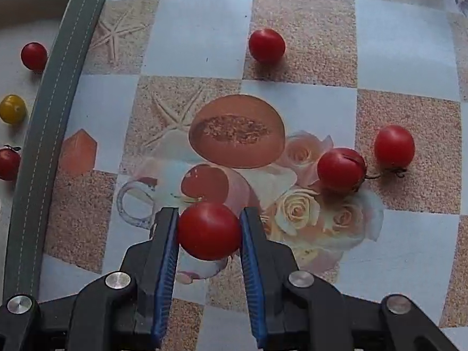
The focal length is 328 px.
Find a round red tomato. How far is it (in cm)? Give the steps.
Position in the image: (208, 232)
Opposite edges: (209, 202), (209, 260)
Apparent size = 260 − 202 = 58 px
True size ≈ 2.0 cm
Depth = focal length × true size ÷ apparent size = 328 × 2.0 ÷ 58 = 11.3 cm
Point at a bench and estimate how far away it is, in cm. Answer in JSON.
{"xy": [402, 71], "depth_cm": 16.1}
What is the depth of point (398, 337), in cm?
5.1
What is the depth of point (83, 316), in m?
0.06
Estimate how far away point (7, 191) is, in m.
0.21
